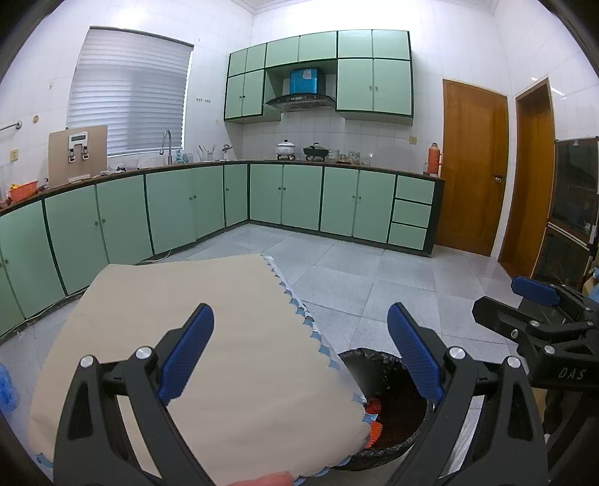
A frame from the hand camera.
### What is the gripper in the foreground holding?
Nothing, it's empty.

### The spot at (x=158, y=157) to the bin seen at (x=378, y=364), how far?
2.22 m

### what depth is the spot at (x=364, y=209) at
2.18 m

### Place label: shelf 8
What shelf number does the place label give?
The label gives shelf 8.

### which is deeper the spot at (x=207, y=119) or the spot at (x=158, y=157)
the spot at (x=207, y=119)

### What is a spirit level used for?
It is used to check whether a surface is level or upright.

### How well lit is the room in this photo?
The room is brightly and fairly evenly lit.

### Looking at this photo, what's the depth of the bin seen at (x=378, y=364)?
0.57 m

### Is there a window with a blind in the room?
Yes, there is.

